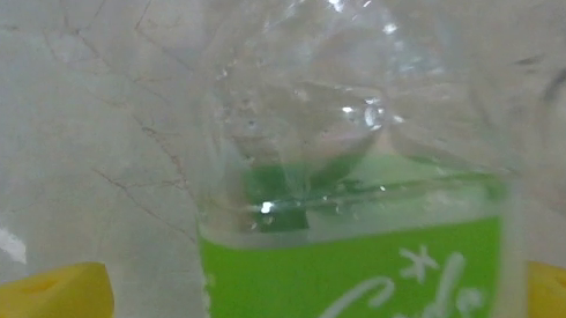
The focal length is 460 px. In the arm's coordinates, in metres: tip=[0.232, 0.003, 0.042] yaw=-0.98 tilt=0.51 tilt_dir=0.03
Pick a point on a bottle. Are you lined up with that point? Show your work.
Bottle: at (360, 231)
Spot straight below the gripper: (303, 286)
Offset right in the image: about -0.002 m
Offset up in the image: about 0.021 m
Image right, in the arm's axes = (cos(yaw), sin(yaw)) = (cos(-0.98), sin(-0.98)) = (0.557, -0.830)
Image up, in the arm's axes = (-sin(yaw), cos(yaw)) = (0.830, 0.557)
Move = offset right * image right + offset up * image up = -0.002 * (0.557, -0.830) + 0.021 * (0.830, 0.557) = (0.016, 0.013) m
Goal = tip + move = (0.232, 0.003) + (0.016, 0.013) = (0.248, 0.016) m
Length of the move = sqrt(0.016^2 + 0.013^2) = 0.021 m
Lined up (within 0.02 m)? 0.021 >= 0.02, so no
